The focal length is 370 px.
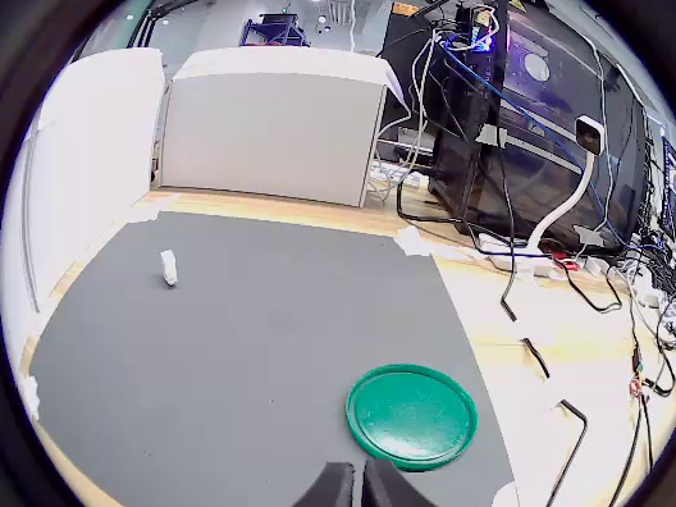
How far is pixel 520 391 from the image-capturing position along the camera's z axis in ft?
0.75

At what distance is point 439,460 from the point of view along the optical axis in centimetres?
16.7

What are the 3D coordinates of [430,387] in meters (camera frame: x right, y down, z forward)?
(0.062, 0.090, 0.226)

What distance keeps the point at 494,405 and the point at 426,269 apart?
19.4 cm

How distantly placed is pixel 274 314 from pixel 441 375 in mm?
135

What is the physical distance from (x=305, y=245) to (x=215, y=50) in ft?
1.28

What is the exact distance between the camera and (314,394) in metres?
0.21

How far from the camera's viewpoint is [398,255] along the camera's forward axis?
407 mm

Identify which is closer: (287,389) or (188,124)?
(287,389)

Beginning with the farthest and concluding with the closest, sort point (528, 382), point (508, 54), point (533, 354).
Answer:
point (508, 54), point (533, 354), point (528, 382)

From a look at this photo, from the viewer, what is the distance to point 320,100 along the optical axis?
1.479 feet

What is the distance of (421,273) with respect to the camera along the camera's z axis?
1.233 feet

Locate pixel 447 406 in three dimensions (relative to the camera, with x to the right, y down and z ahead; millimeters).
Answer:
(71, 99, 209)

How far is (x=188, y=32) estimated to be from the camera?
3108mm

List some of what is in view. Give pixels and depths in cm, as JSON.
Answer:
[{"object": "flat round green lid", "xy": [411, 412], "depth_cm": 20.3}, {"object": "white terminal", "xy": [168, 268], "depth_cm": 28.4}]

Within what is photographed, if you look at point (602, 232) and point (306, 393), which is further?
point (602, 232)

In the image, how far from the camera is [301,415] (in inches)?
7.72

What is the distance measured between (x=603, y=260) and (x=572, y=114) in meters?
0.29
